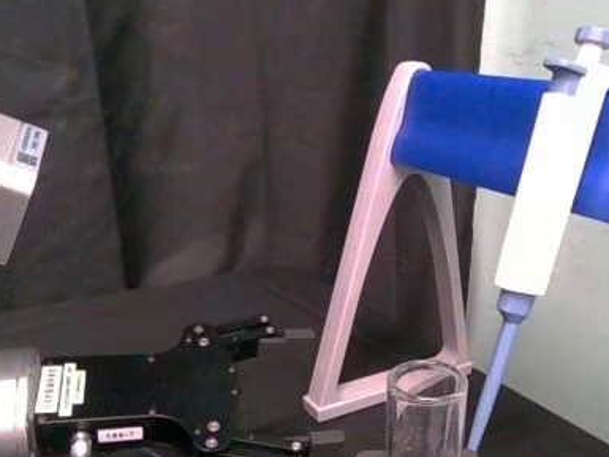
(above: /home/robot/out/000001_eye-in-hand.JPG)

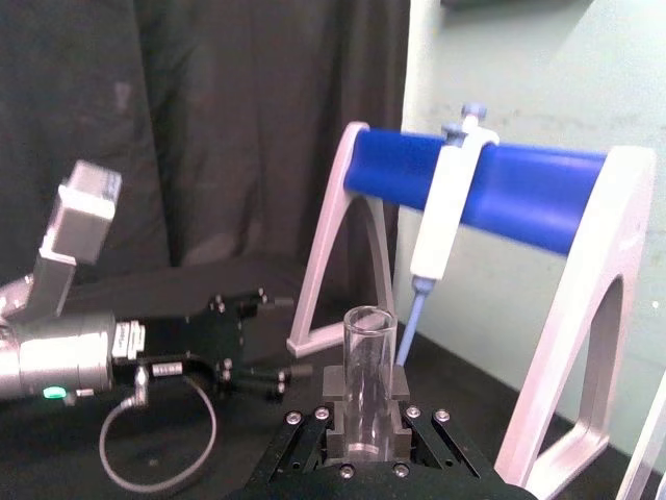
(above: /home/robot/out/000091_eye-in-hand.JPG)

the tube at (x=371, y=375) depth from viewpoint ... 0.143 m
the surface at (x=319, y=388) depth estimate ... 0.462 m
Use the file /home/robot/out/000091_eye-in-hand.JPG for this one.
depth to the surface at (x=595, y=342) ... 0.333 m
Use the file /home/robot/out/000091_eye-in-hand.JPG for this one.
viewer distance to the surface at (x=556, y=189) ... 0.280 m
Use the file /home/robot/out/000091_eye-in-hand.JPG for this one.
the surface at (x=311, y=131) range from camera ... 0.790 m
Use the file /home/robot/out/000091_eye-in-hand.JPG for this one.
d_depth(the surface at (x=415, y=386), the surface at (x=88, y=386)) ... 0.192 m
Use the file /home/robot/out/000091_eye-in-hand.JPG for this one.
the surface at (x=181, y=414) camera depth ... 0.403 m
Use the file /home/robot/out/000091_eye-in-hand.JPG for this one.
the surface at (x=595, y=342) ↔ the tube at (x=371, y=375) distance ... 0.279 m
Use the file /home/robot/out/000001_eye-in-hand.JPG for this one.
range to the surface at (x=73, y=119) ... 0.682 m
